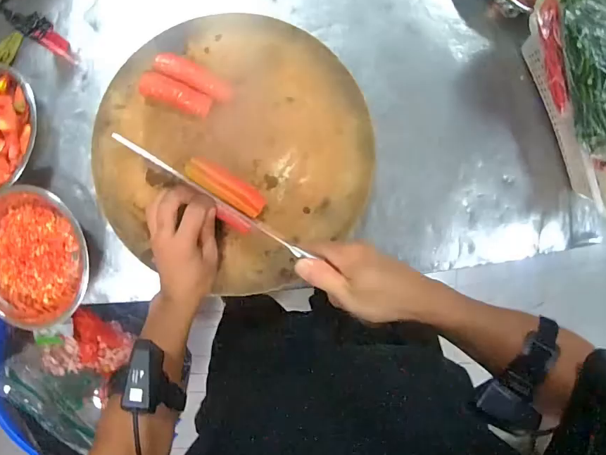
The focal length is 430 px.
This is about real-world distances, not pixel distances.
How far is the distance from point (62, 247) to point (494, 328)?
513mm

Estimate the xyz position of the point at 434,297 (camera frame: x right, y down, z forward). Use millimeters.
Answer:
(113, 58, 351)

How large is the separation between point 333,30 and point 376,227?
264mm

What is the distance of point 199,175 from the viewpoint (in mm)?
483

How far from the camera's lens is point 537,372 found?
31.5 cm

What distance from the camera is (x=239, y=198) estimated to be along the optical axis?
0.488 meters

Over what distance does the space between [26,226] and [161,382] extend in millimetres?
286

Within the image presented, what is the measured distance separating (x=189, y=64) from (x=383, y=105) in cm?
25.1

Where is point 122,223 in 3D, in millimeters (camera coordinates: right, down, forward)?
(-217, -5, 491)

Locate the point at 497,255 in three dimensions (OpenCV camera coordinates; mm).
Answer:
(285, 40, 584)

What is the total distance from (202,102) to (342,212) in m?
0.208

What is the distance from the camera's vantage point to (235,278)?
0.511 m

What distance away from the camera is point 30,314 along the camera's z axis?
1.609 ft

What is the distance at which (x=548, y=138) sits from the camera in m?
0.575

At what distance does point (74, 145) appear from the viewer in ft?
1.662

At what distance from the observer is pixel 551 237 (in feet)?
1.940

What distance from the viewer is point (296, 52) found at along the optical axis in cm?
49.3
